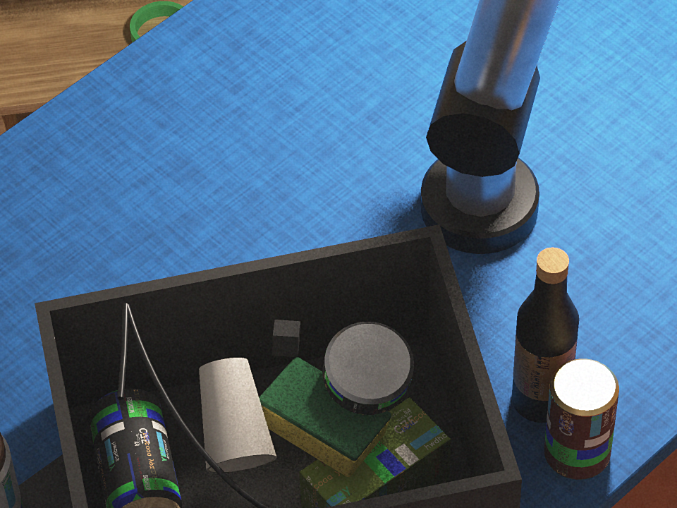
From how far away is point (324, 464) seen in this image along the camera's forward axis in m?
2.275

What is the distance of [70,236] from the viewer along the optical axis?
254.7 centimetres

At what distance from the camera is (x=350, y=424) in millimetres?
2252

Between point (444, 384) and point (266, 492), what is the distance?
216mm

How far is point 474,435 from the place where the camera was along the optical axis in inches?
90.00

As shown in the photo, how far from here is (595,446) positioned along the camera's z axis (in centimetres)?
230.2

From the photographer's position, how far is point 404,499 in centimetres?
214.3

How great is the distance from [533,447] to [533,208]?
27.9 cm

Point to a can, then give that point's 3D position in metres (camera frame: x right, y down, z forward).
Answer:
(580, 418), at (0.229, 0.156, 2.259)

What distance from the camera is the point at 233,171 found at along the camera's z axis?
102.22 inches

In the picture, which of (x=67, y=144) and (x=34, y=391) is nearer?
(x=34, y=391)

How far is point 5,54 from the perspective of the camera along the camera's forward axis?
3428 mm

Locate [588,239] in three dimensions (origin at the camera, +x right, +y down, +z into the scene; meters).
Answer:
(0.265, -0.015, 2.530)

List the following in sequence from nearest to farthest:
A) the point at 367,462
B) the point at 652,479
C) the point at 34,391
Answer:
1. the point at 367,462
2. the point at 34,391
3. the point at 652,479

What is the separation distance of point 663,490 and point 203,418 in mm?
1277

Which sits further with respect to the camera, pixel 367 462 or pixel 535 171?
pixel 535 171

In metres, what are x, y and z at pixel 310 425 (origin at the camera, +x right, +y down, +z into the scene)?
(-0.026, 0.161, 2.240)

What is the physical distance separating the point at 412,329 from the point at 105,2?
121.1cm
